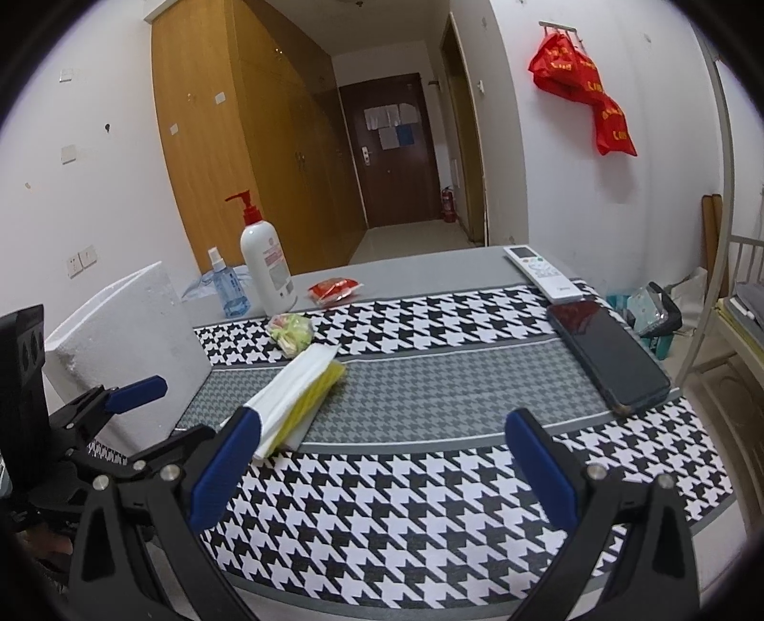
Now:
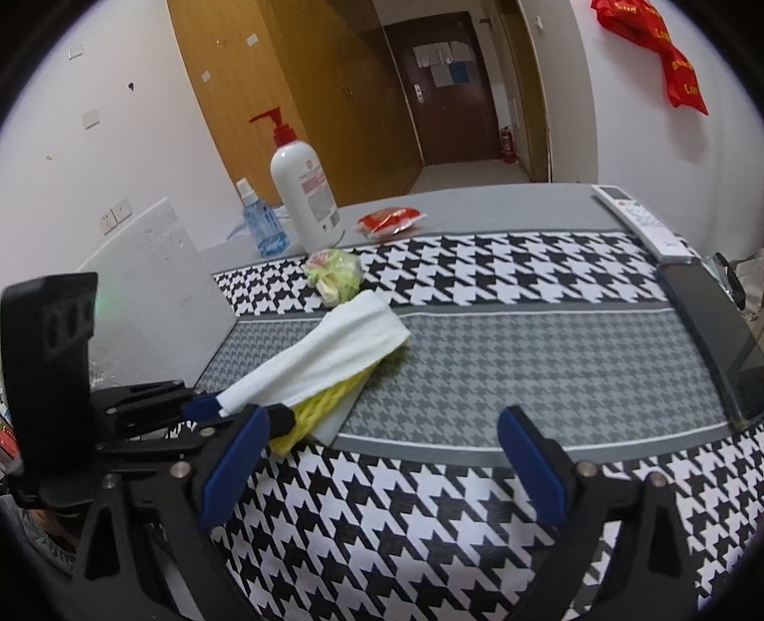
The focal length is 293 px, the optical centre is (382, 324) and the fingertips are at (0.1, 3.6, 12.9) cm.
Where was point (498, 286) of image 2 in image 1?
[415, 337]
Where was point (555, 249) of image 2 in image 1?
[463, 306]
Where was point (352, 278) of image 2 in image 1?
[306, 336]
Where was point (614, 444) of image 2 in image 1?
[499, 433]
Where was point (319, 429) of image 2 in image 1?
[288, 438]
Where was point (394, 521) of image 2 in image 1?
[346, 493]
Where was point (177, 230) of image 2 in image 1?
[169, 290]
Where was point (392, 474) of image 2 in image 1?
[342, 464]
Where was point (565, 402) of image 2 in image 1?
[460, 410]
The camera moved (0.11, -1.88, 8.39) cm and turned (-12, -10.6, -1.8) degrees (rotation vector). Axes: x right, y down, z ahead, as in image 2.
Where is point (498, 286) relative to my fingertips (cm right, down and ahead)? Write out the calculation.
Match in image 1: (415, 337)
Lens distortion: too large to triangulate
Estimated depth ≈ 22.7 cm
Right of the camera ≈ 9.6 cm
Down from the camera ≈ -3.2 cm
Offset = (right, down, depth) - fingertips = (9.6, -3.2, 22.7) - (0.1, 3.6, 12.9) = (9.5, -6.8, 9.8) cm
Between the fingers? no
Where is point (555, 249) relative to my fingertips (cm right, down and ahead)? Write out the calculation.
Match in image 1: (463, 306)
Lens distortion: too large to triangulate
Estimated depth ≈ 24.3 cm
Right of the camera ≈ 16.8 cm
Down from the camera ≈ -7.3 cm
Offset = (right, down, depth) - fingertips = (16.8, -7.3, 24.3) - (0.1, 3.6, 12.9) = (16.7, -10.9, 11.4) cm
Between the fingers? no
